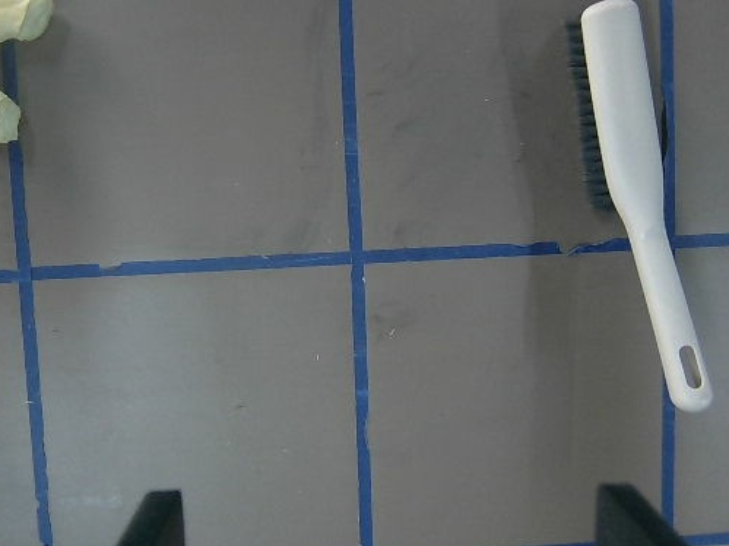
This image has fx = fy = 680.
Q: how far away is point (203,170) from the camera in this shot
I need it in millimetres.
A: 488
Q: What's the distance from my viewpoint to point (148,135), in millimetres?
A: 482
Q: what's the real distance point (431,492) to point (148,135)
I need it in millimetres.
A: 344
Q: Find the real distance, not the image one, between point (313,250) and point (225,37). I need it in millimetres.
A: 166
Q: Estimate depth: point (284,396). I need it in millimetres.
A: 512
